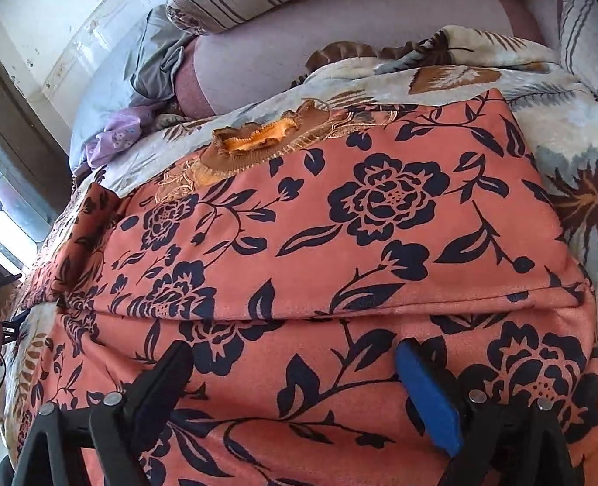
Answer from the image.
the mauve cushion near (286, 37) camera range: 37.4 centimetres
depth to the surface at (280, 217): 17.8 centimetres
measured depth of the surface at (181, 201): 24.7 centimetres
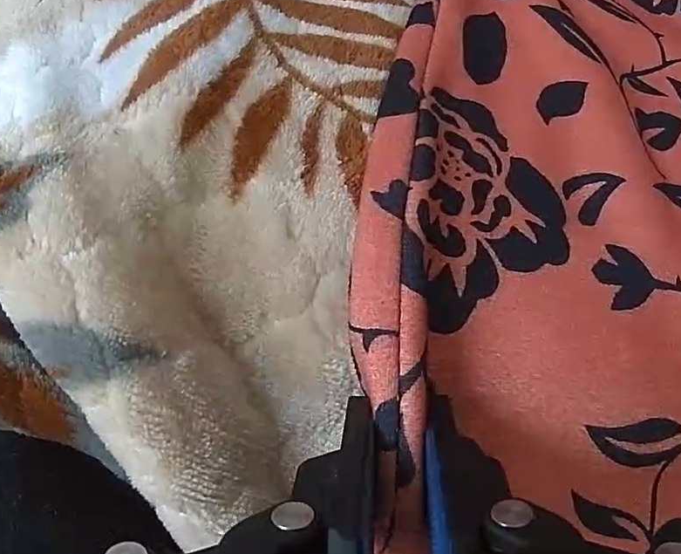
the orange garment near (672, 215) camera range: 14.8 centimetres
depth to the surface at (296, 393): 12.0 centimetres
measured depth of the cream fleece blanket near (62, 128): 12.3 centimetres
